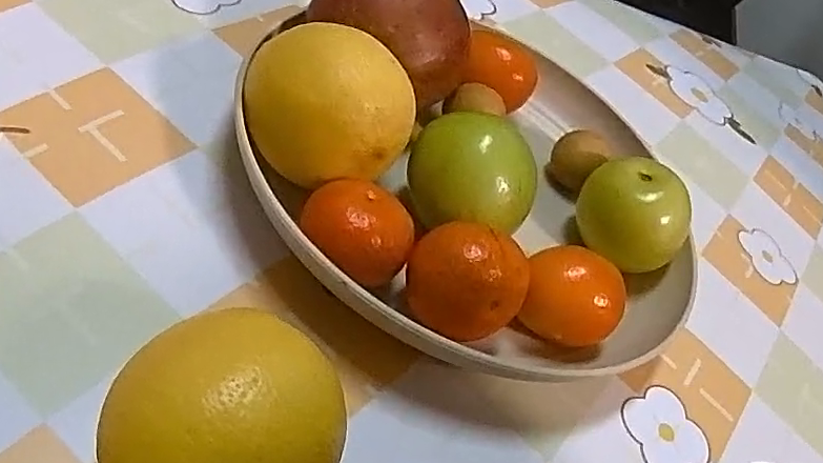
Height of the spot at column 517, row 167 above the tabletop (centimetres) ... 4.3
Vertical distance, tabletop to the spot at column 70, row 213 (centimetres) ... 0.0
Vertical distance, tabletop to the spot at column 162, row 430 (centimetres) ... 4.5
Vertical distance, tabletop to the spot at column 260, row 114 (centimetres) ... 3.2
